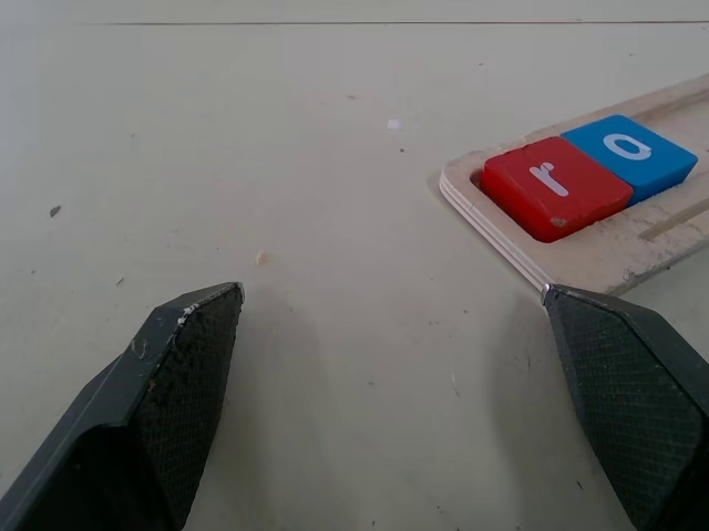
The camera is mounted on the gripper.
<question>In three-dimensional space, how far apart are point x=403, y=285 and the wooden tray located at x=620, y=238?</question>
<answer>~6.0 centimeters</answer>
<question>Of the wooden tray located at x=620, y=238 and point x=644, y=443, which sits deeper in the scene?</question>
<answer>the wooden tray located at x=620, y=238</answer>
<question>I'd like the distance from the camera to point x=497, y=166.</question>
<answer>~12.6 centimeters</answer>
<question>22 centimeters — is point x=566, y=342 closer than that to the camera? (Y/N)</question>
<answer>Y</answer>
